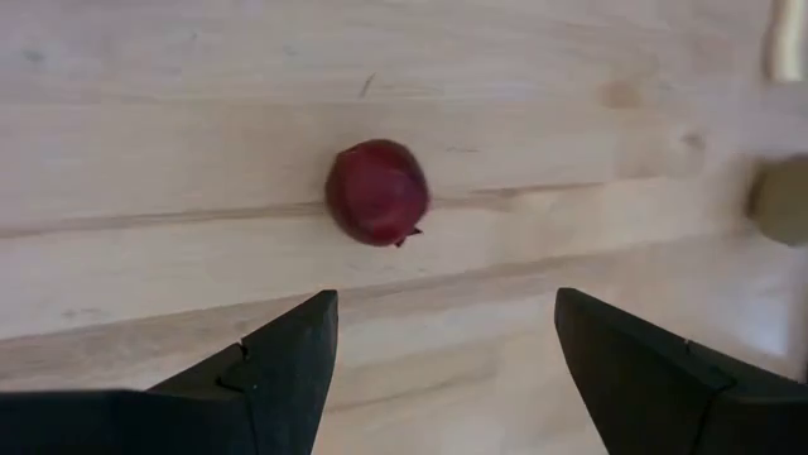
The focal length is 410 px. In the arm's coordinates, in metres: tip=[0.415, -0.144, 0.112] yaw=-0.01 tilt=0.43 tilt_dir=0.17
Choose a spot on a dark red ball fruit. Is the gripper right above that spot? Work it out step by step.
Dark red ball fruit: at (376, 191)
Spot straight below the gripper: (357, 231)
Error right in the image ≈ 0.009 m
Error up in the image ≈ 0.018 m
Image right, in the arm's axes = (cos(yaw), sin(yaw)) = (cos(-0.01), sin(-0.01)) = (1.000, -0.010)
Image up, in the arm's axes = (-sin(yaw), cos(yaw)) = (0.010, 1.000)
Move = error right · image right + error up · image up = 0.009 · (1.000, -0.010) + 0.018 · (0.010, 1.000) = (0.009, 0.018) m
New position = tip + move = (0.415, -0.144) + (0.009, 0.018) = (0.424, -0.126) m
Length of the move = √(0.009² + 0.018²) = 0.02012 m
Lined up (within 0.02 m)? 0.02012 ≥ 0.02, so no
